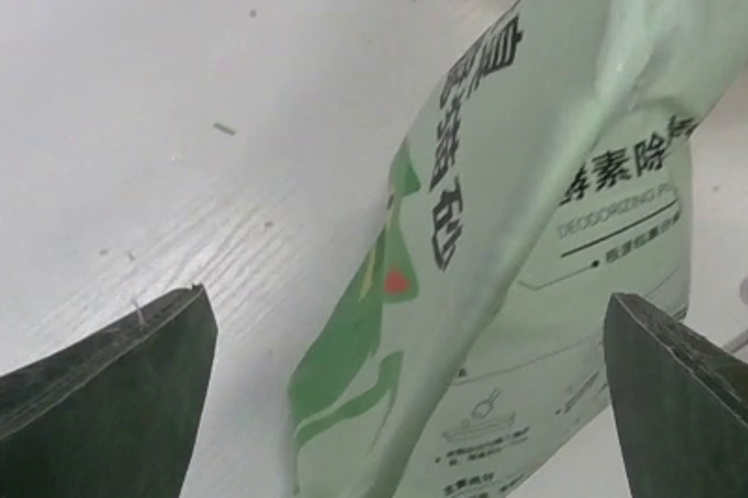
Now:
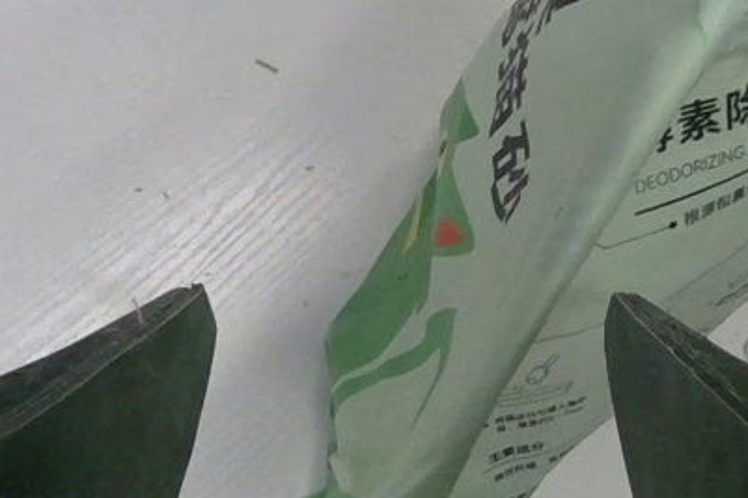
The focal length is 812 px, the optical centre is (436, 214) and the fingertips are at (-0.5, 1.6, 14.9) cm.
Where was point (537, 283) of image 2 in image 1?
[465, 325]
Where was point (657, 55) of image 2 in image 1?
[559, 118]
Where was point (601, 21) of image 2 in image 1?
[521, 86]
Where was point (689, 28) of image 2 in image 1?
[583, 95]
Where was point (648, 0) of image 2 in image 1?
[554, 69]
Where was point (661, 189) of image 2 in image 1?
[582, 232]
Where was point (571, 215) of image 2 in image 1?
[489, 262]
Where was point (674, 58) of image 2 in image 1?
[573, 121]
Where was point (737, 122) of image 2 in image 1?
[646, 168]
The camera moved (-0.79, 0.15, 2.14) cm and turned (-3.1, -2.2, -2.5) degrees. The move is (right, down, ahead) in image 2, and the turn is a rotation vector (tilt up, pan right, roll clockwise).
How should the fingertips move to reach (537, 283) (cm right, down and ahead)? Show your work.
Match in image 1: (465, 325)
Lens distortion: small
With the camera's turn undone = (465, 325) rotated by (3.1, 2.2, 2.5) degrees = (492, 283)
Disparity in x = 492 - 537 = -45 px
Pixels from centre = 492 - 436 = 56 px
Depth = (focal length * move right - pixels from centre * move ahead) / disparity = (812 * (-0.79) - 56 * 2.14) / (-45) = (-641.48 - 119.84) / (-45) = -761.32 / (-45) = 16.9 cm
Right of the camera = (x - centre x) * depth / focal length = (537 - 436) * 16.9 / 812 = 2.1 cm
Down from the camera = (y - centre y) * depth / focal length = (283 - 214) * 16.9 / 812 = 1.4 cm
Offset = (right, down, depth) - fingertips = (2.1, 1.4, 16.9) - (-0.5, 1.6, 14.9) = (2.6, -0.2, 2.0) cm
Between the fingers? maybe
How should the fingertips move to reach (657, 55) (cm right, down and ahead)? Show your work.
Match in image 1: (559, 118)
Lens distortion: small
With the camera's turn undone = (559, 118) rotated by (3.1, 2.2, 2.5) degrees = (597, 79)
Disparity in x = 597 - 657 = -60 px
Pixels from centre = 597 - 436 = 161 px
Depth = (focal length * move right - pixels from centre * move ahead) / disparity = (812 * (-0.79) - 161 * 2.14) / (-60) = (-641.48 - 344.54) / (-60) = -986.02 / (-60) = 16.4 cm
Right of the camera = (x - centre x) * depth / focal length = (657 - 436) * 16.4 / 812 = 4.5 cm
Down from the camera = (y - centre y) * depth / focal length = (55 - 214) * 16.4 / 812 = -3.2 cm
Offset = (right, down, depth) - fingertips = (4.5, -3.2, 16.4) - (-0.5, 1.6, 14.9) = (5.0, -4.8, 1.5) cm
Between the fingers? no
